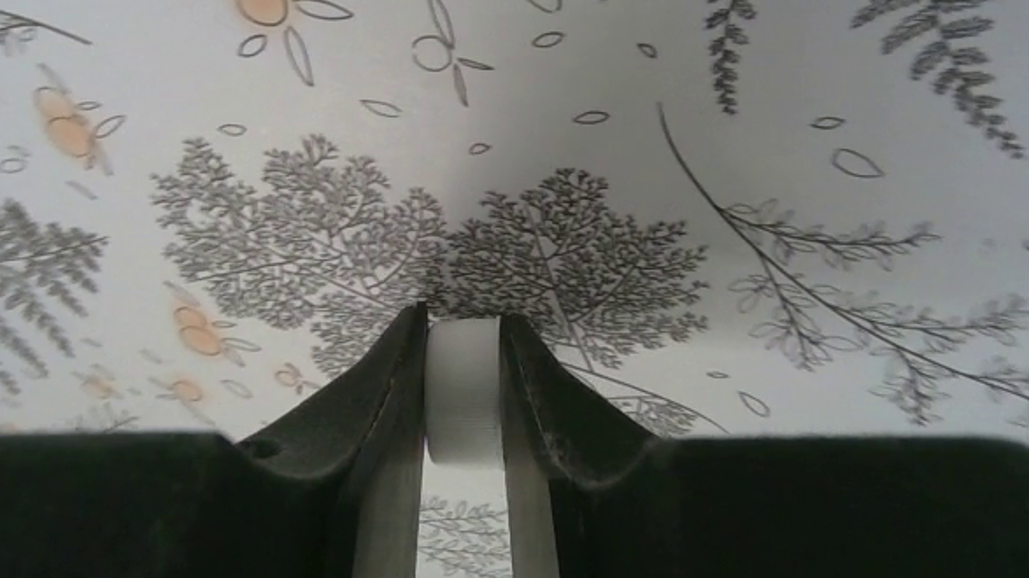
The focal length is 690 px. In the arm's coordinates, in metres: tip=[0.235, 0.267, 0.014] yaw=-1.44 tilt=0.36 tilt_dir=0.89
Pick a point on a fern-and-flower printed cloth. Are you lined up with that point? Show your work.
Fern-and-flower printed cloth: at (665, 88)
Going straight down, the gripper lands at: (463, 323)
Offset right in the image ≈ 0.034 m
Offset up in the image ≈ 0.057 m
Image right, in the arm's axes = (cos(yaw), sin(yaw)) = (cos(-1.44), sin(-1.44)) = (0.130, -0.991)
Image up, in the arm's axes = (-sin(yaw), cos(yaw)) = (0.991, 0.130)
Move = offset right × image right + offset up × image up = 0.034 × (0.130, -0.991) + 0.057 × (0.991, 0.130) = (0.061, -0.026) m
Target = tip + move = (0.235, 0.267) + (0.061, -0.026) = (0.296, 0.241) m
Distance to move = √(0.061² + (-0.026)²) = 0.066 m
Lined up (within 0.02 m)? 0.066 ≥ 0.02, so no
